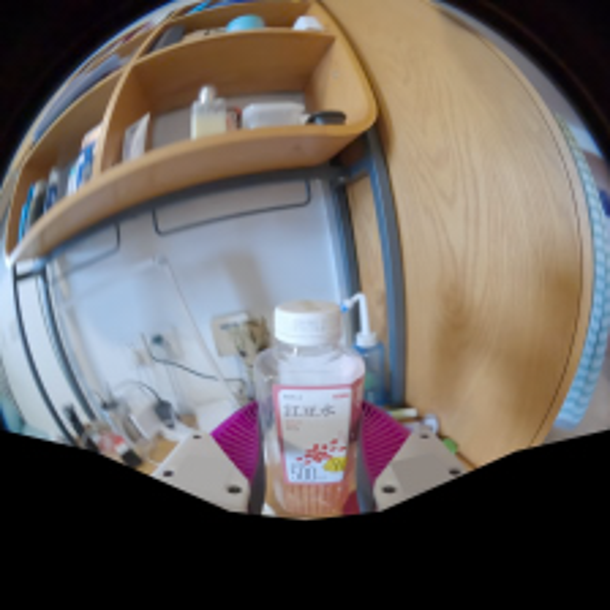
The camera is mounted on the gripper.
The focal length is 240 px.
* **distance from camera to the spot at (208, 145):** 8 in.
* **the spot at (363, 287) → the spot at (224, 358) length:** 14 in.
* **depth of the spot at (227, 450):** 3 in.
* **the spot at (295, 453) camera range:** 4 in.
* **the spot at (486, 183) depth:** 7 in.
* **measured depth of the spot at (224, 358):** 21 in.
